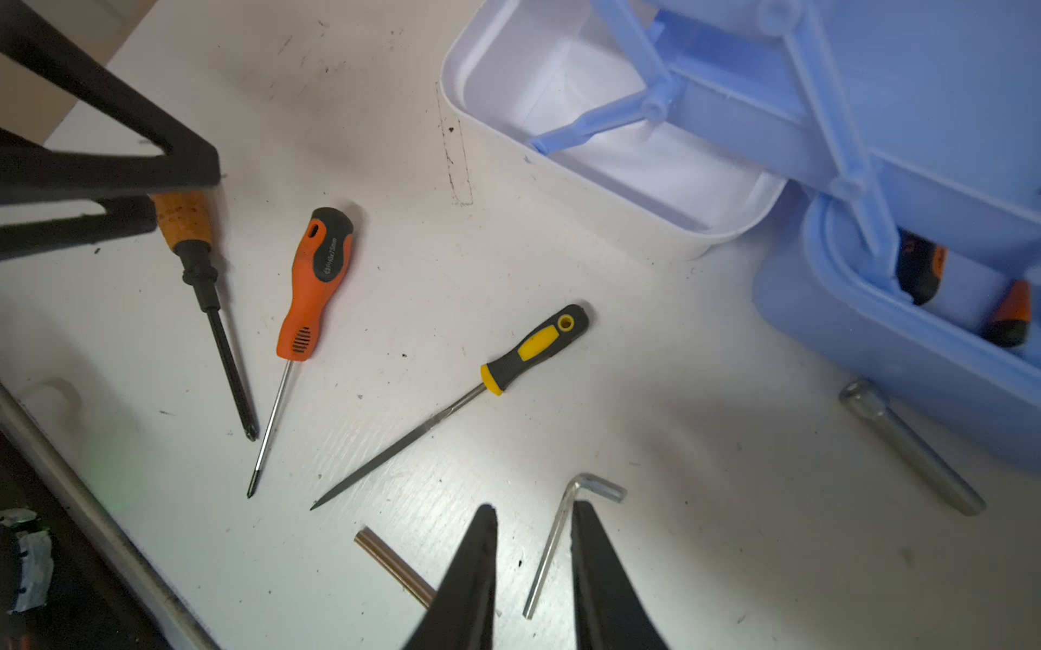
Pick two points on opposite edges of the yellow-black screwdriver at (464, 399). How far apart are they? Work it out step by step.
True size ≈ 16.7 cm
Endpoints: (324, 503), (584, 311)
Apparent size = √((584 - 324)² + (503 - 311)²) = 323 px
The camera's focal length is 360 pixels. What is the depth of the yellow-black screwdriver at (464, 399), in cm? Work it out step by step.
Distance = focal length × true size / apparent size = 360 × 16.7 / 323 = 18.6 cm
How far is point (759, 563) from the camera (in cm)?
16.0
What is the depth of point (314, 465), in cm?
20.0
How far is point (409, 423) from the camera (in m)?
0.197
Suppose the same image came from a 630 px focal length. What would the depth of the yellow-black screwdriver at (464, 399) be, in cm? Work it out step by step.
Distance = focal length × true size / apparent size = 630 × 16.7 / 323 = 32.6 cm
